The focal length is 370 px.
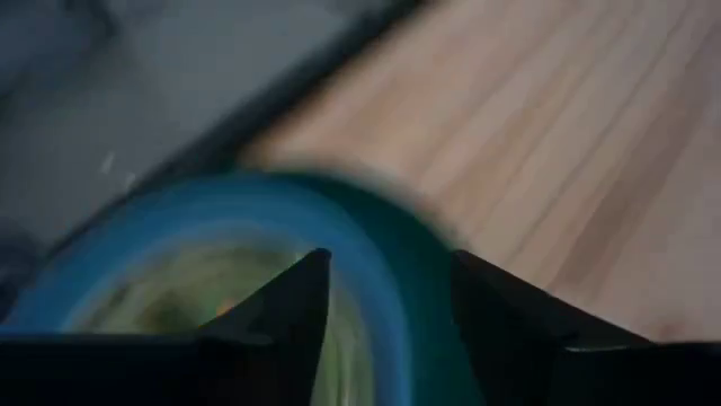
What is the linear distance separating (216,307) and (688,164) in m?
0.316

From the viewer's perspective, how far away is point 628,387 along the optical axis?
0.046m

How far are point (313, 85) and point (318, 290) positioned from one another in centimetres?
28.1

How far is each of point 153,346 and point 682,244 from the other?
0.932ft

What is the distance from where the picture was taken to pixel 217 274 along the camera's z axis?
0.605 feet

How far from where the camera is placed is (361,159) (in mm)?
281

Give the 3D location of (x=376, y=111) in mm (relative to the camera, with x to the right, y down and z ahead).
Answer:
(11, -81, 308)

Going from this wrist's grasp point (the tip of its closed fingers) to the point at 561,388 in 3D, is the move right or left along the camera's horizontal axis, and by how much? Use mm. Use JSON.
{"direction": "right", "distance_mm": 22}

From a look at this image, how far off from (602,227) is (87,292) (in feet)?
0.970

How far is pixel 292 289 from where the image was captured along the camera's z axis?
77 millimetres

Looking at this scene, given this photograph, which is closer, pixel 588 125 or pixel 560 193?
pixel 560 193

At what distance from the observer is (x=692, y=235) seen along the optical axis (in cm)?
22.3

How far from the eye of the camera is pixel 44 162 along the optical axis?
309mm

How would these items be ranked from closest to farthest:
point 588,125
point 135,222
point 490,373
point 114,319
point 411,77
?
point 490,373 < point 114,319 < point 135,222 < point 588,125 < point 411,77

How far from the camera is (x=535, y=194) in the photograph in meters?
0.249

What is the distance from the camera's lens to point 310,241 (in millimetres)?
191

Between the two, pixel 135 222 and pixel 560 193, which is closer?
pixel 135 222

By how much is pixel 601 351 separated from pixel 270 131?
0.291 m

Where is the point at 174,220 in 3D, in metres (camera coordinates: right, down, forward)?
(-0.102, 0.007, 0.196)

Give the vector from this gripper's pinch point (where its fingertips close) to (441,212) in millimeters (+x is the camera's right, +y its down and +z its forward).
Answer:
(43, -15, 140)

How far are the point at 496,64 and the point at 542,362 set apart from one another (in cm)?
31.7

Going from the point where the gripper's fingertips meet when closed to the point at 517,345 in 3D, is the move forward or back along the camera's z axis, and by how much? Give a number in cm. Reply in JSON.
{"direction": "back", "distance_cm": 3.9}

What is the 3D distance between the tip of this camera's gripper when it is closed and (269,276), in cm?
9.5

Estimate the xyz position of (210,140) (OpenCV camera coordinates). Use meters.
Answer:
(-0.119, -0.052, 0.283)

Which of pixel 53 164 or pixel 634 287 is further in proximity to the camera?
pixel 53 164

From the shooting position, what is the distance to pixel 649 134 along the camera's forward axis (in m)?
0.266

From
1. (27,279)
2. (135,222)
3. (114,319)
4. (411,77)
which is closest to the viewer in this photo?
(114,319)
